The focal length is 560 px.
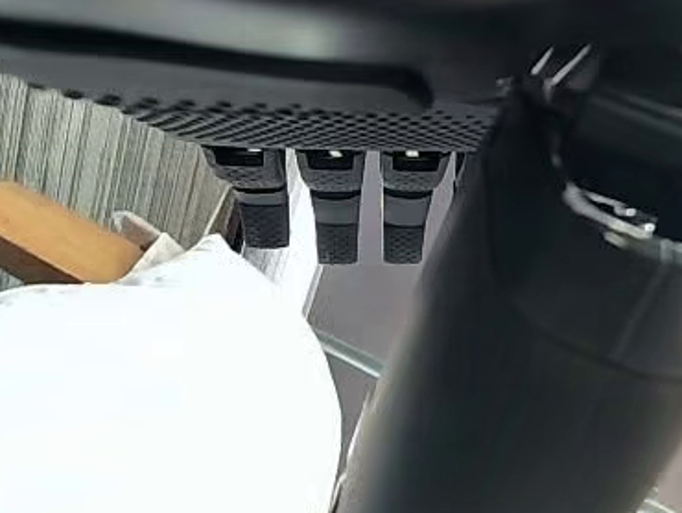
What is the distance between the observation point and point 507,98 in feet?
0.200

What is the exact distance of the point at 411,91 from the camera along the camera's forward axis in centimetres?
6.4

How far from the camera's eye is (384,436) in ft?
0.217

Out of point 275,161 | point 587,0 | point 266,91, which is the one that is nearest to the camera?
point 587,0

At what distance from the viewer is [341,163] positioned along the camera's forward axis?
0.149 meters

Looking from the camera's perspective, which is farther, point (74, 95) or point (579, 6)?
point (74, 95)

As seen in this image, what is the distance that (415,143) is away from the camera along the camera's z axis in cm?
8.8

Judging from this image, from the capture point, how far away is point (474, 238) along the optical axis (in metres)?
0.055

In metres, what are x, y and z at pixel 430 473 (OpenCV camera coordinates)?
(0.010, 0.024, 0.061)

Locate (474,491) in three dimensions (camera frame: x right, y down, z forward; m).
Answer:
(0.014, 0.025, 0.059)

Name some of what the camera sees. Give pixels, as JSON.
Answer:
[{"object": "wooden bed leg", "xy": [15, 227]}]

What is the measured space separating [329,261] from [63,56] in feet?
0.442

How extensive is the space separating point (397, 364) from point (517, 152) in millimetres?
28

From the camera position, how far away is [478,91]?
0.063 metres

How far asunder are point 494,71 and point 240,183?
11.1cm

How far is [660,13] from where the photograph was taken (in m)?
0.047

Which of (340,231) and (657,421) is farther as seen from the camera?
(340,231)

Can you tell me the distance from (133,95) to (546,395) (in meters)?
0.060
